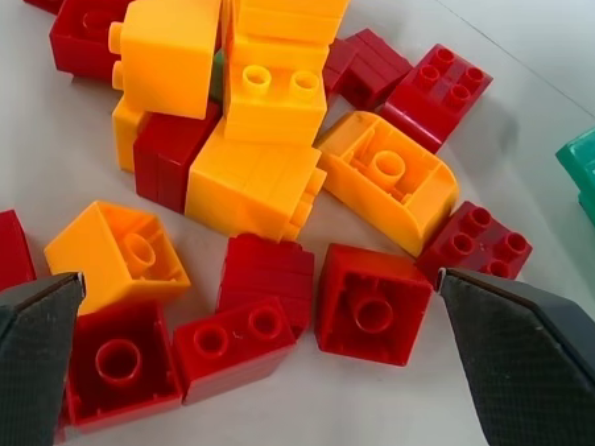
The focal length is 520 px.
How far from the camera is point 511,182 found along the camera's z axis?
0.21 metres

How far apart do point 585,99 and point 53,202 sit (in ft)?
0.75

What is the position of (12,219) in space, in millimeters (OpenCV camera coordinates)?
(-82, -1, 142)

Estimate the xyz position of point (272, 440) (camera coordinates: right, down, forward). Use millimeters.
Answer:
(-7, 62, 146)

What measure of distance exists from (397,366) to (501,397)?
0.276 ft

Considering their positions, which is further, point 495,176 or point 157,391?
point 495,176

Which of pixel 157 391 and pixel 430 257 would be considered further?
pixel 430 257

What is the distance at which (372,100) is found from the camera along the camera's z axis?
0.665ft

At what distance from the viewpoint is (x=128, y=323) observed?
0.13 meters

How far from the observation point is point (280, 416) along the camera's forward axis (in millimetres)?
150

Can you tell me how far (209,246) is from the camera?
0.17 meters

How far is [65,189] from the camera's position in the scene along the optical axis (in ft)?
0.55

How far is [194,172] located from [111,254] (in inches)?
1.38

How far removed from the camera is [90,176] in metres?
0.17

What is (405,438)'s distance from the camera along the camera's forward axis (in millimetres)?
155

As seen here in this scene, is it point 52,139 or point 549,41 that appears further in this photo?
point 549,41

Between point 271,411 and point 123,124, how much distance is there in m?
0.10

